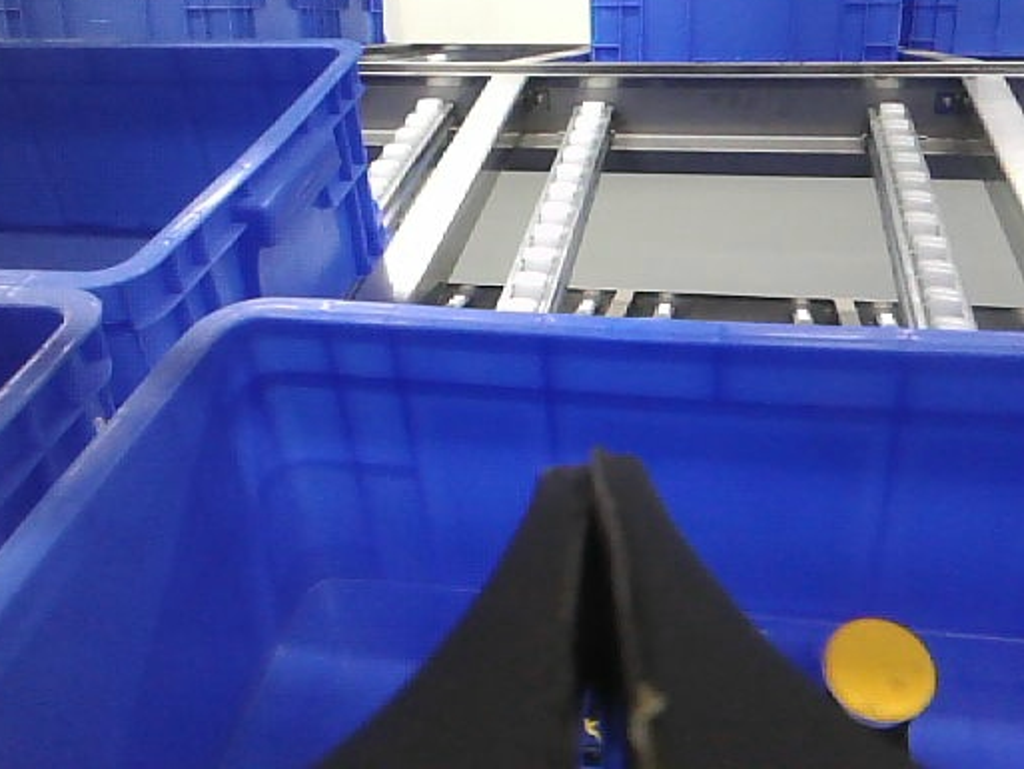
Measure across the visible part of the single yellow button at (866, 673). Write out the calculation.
Physical span ≈ 3.9 cm
Endpoints: (823, 673), (937, 673)
Apparent span = 937 - 823 = 114 px
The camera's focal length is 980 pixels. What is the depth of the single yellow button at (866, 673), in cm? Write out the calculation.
Depth = focal length * physical span / apparent span = 980 * 3.9 / 114 = 33.5 cm
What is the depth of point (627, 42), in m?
1.415
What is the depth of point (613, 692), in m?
0.092
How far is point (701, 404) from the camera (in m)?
0.398
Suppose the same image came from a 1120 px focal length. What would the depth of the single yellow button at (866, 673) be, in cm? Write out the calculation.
Depth = focal length * physical span / apparent span = 1120 * 3.9 / 114 = 38.3 cm
